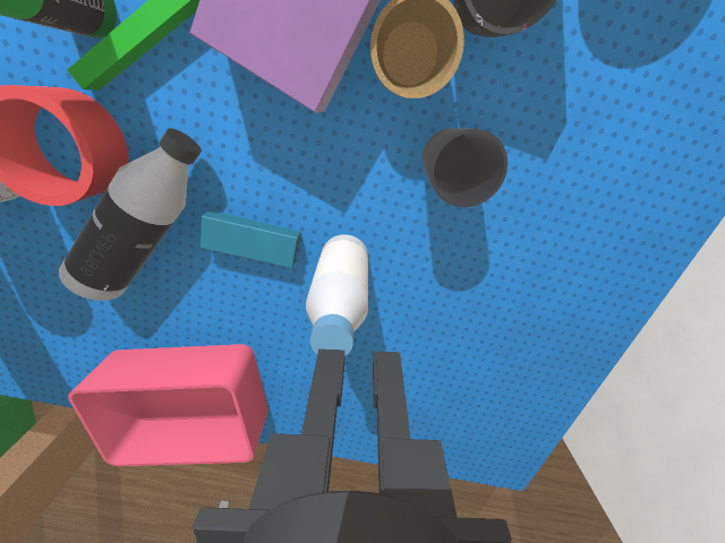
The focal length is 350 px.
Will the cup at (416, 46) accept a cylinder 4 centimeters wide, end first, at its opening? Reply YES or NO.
YES
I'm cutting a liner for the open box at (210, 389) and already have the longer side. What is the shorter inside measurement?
About 12 centimeters
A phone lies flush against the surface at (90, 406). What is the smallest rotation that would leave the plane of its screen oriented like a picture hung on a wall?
About 0 deg
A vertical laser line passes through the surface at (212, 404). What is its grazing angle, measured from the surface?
About 90 deg
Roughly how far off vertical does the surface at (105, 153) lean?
About 0 deg
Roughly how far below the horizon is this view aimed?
About 64 deg
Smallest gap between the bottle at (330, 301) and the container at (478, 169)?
About 9 centimeters
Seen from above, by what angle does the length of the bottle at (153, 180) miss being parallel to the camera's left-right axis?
About 47 deg
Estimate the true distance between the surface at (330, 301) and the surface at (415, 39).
About 23 centimeters
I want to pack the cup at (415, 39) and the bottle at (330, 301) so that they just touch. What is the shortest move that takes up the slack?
About 14 centimeters
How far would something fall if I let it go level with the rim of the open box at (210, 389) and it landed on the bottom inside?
About 7 centimeters
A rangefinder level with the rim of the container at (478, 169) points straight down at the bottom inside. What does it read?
About 7 centimeters
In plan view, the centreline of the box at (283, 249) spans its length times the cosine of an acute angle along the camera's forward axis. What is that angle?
About 78 deg
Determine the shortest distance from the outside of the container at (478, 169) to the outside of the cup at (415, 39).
About 3 centimeters
